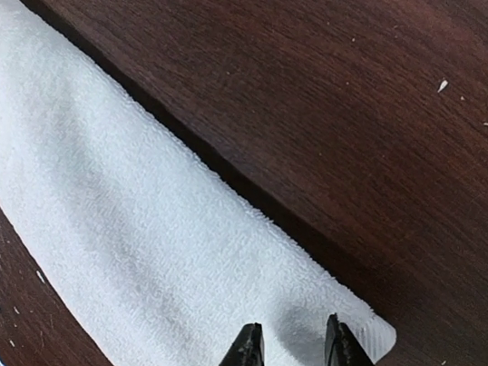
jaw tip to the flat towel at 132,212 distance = 8.0 cm
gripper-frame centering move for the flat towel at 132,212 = left 6.7 cm; up 2.6 cm
